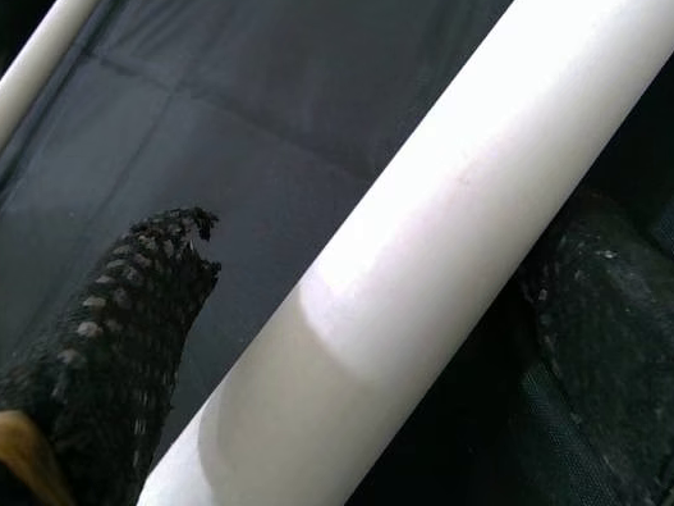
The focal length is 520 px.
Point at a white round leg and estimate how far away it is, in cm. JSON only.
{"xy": [454, 213], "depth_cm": 8.3}
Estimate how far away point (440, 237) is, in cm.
8.3
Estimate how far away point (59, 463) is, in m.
0.06
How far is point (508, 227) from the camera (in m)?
0.08
